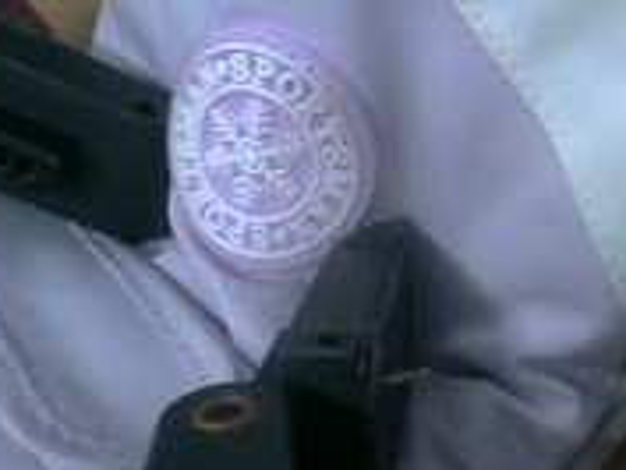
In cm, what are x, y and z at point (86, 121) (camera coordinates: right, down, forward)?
(-2.6, -1.4, 10.0)

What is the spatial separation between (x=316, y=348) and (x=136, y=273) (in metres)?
0.051

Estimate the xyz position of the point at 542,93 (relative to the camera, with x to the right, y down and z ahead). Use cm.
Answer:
(2.5, -1.5, 8.1)

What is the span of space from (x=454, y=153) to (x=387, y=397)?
0.029 metres

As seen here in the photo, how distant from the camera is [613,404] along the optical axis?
0.287 feet

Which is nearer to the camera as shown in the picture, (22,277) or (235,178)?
(235,178)

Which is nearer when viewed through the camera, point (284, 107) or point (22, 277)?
point (284, 107)

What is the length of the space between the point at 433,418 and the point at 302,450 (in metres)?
0.022

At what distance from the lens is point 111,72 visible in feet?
0.336

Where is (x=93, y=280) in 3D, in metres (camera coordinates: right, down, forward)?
(-0.030, 0.007, 0.118)

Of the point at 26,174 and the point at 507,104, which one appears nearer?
the point at 507,104

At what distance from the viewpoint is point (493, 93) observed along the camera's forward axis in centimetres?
8.4

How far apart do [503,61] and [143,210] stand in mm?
52

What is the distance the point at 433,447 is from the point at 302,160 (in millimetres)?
37

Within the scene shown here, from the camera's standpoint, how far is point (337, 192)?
93 millimetres

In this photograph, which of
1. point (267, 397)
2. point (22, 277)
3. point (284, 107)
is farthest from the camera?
point (22, 277)

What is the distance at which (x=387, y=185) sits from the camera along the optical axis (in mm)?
92

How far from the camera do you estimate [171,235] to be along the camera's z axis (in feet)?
0.374

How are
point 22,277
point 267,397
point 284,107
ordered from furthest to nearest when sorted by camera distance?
point 22,277 > point 284,107 > point 267,397

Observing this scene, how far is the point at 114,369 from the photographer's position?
0.361 ft

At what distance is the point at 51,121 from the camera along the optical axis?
0.330 ft

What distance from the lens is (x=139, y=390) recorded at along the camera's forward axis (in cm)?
10.9

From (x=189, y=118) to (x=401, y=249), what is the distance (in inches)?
1.17
